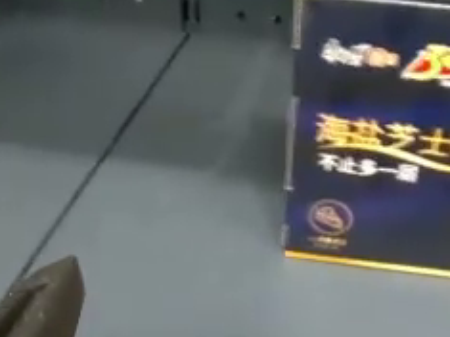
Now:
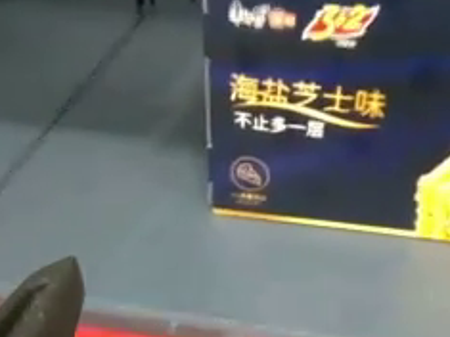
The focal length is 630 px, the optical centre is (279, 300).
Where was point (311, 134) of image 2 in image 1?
[402, 178]
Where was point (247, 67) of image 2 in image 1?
[339, 108]
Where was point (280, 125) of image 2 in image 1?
[369, 168]
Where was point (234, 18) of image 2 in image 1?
[329, 55]
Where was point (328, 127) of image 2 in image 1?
[422, 171]
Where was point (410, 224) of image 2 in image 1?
out of view
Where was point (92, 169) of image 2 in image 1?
[153, 205]
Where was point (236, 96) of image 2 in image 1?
[323, 137]
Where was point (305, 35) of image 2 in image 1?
[406, 75]
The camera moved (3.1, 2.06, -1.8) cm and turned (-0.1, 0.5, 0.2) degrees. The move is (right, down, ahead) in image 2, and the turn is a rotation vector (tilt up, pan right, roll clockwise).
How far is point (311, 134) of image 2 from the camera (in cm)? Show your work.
Match in image 1: (402, 178)
Lens distortion: small
With the camera's turn undone = (402, 178) rotated by (0.1, -0.5, -0.2) degrees = (396, 177)
Shift in x = 396 − 311 = 85 px
Pixels from centre = 396 − 279 = 117 px
Depth = (focal length × move right − pixels from centre × move ahead) ÷ shift = (630 × 3.1 − 117 × (-1.8)) ÷ 85 = (1953 − (-210.6)) ÷ 85 = 2163.6 ÷ 85 = 25.5 cm
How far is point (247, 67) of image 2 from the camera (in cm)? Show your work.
Match in image 1: (339, 108)
Lens distortion: small
With the camera's turn undone = (339, 108) rotated by (0.1, -0.5, -0.2) degrees = (333, 107)
Shift in x = 333 − 247 = 86 px
Pixels from centre = 333 − 279 = 54 px
Depth = (focal length × move right − pixels from centre × move ahead) ÷ shift = (630 × 3.1 − 54 × (-1.8)) ÷ 86 = (1953 − (-97.2)) ÷ 86 = 2050.2 ÷ 86 = 23.8 cm
